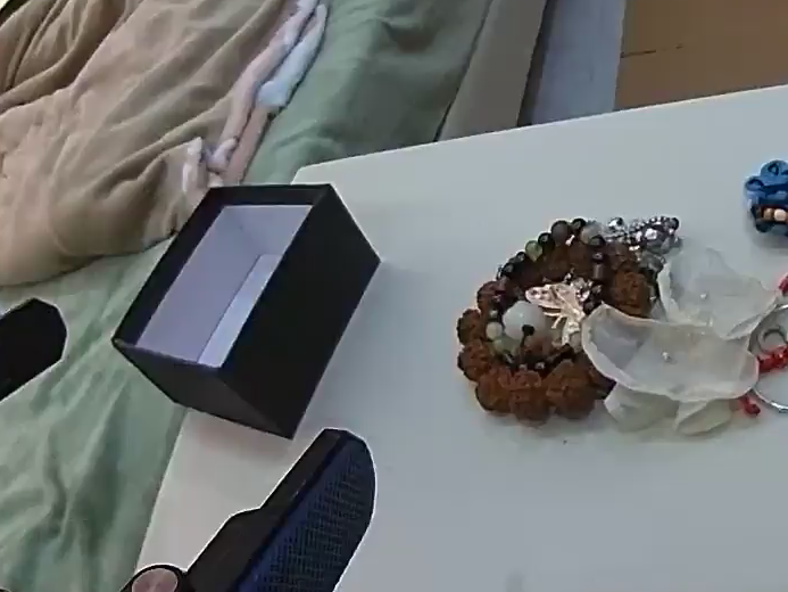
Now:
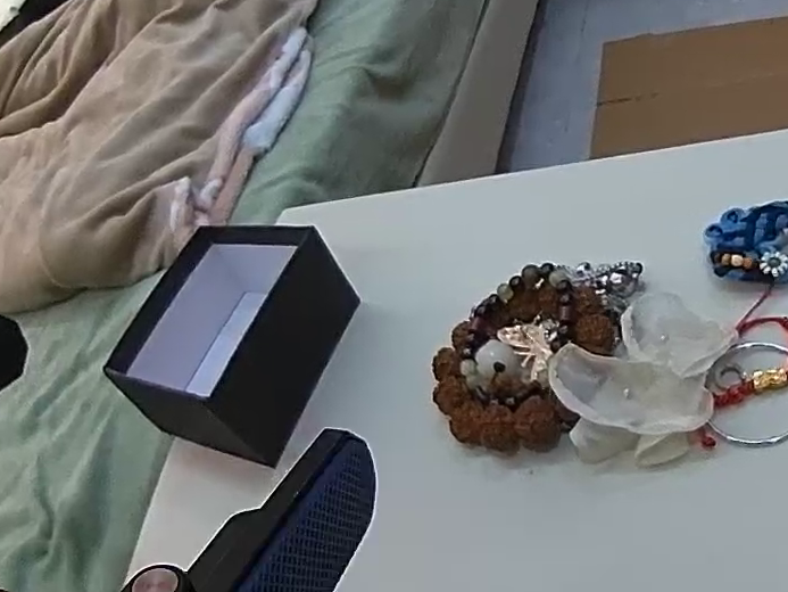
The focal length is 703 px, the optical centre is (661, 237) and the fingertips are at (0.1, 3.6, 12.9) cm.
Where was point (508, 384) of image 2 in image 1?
[538, 347]
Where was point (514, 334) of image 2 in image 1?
[544, 294]
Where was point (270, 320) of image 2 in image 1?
[284, 284]
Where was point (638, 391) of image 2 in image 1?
[678, 354]
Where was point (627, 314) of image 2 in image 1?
[664, 272]
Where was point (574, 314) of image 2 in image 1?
[608, 272]
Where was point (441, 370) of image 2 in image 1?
[466, 333]
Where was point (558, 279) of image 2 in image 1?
[590, 235]
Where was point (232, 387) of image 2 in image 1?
[245, 355]
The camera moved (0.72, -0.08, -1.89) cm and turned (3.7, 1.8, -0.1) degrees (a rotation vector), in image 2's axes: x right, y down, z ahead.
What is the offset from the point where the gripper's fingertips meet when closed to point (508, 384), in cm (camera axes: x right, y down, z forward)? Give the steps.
Match in image 1: (538, 347)
Lens distortion: too large to triangulate
Depth by eye ≈ 30.3 cm
Right of the camera ≈ -6.8 cm
Down from the camera ≈ 6.5 cm
Offset = (right, down, depth) − fingertips = (-6.8, 6.5, 30.3) − (0.1, 3.6, 12.9) = (-6.9, 2.9, 17.4) cm
Between the fingers? no
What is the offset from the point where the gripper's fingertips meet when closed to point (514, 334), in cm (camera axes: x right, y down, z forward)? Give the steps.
Match in image 1: (544, 294)
Lens distortion: small
With the camera's turn undone = (544, 294) rotated by (-3.7, -1.8, 0.1) degrees = (520, 340)
Shift in x = 520 − 514 = 6 px, too small to triangulate
Depth by eye ≈ 32.4 cm
Right of the camera ≈ -6.9 cm
Down from the camera ≈ 4.6 cm
Offset = (right, down, depth) − fingertips = (-6.9, 4.6, 32.4) − (0.1, 3.6, 12.9) = (-7.0, 1.0, 19.5) cm
Between the fingers? no
